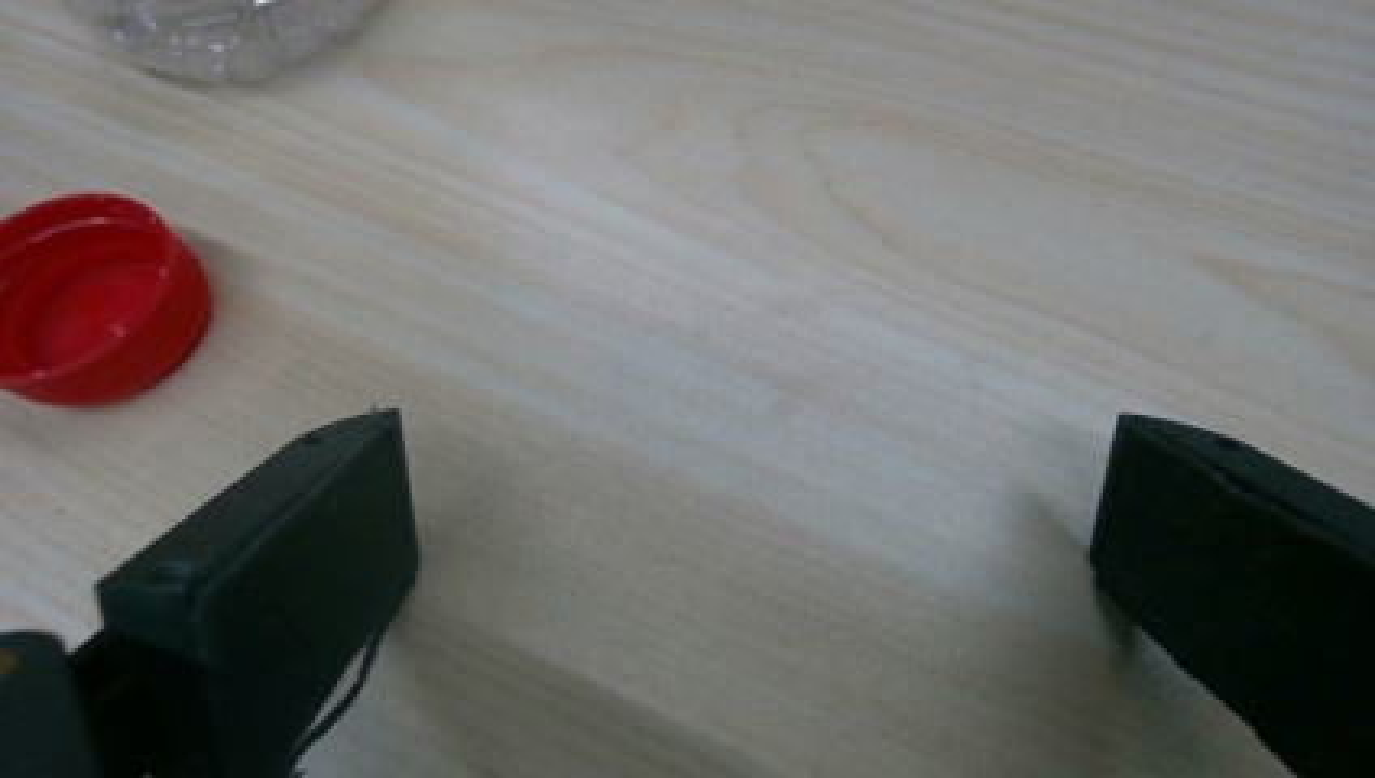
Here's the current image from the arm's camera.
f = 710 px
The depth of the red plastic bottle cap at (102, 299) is eleven centimetres.
